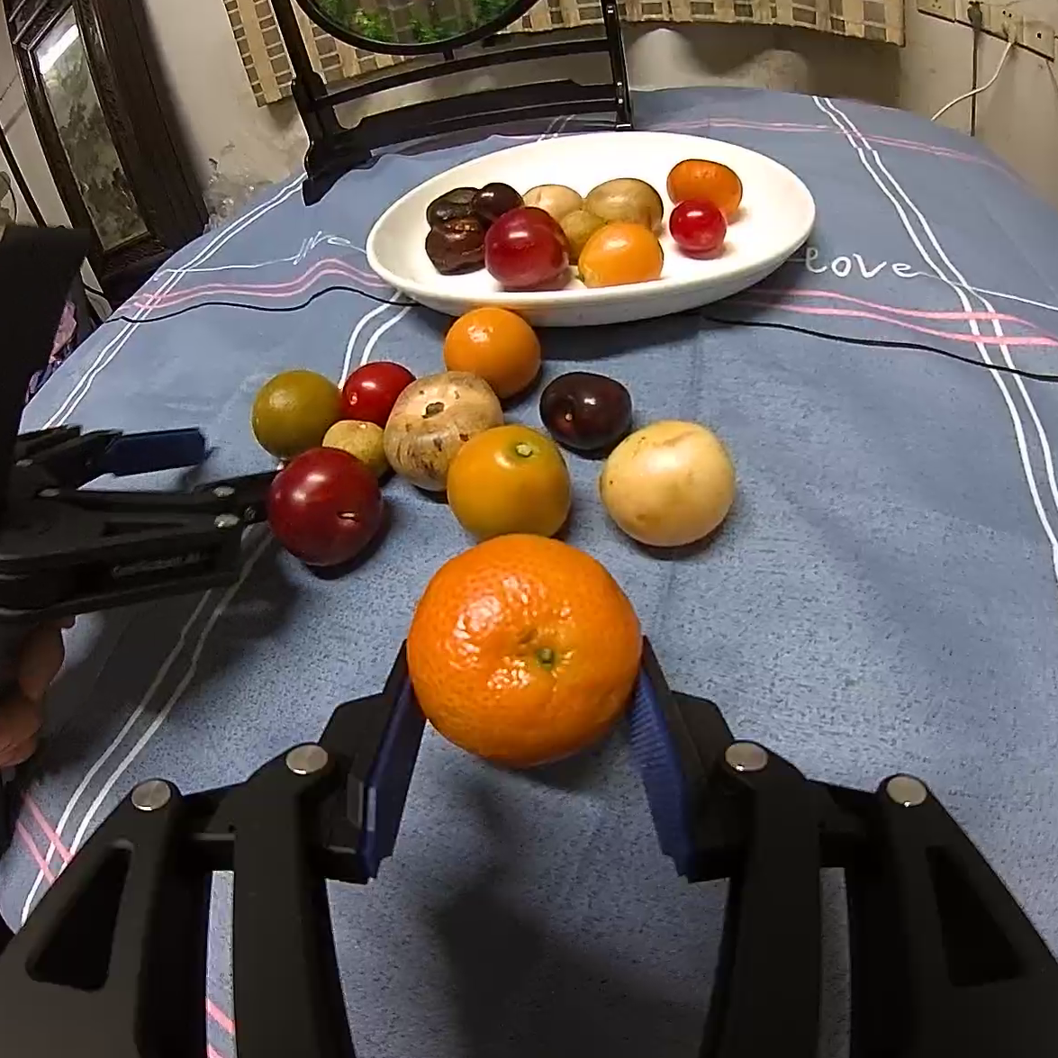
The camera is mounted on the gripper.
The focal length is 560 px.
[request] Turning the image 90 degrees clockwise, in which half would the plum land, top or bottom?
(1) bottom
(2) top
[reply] 2
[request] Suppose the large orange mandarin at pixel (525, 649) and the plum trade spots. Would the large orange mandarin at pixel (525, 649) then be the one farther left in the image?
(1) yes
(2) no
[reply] 1
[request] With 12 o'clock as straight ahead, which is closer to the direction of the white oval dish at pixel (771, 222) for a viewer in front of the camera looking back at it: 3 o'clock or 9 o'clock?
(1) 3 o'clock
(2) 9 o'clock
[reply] 2
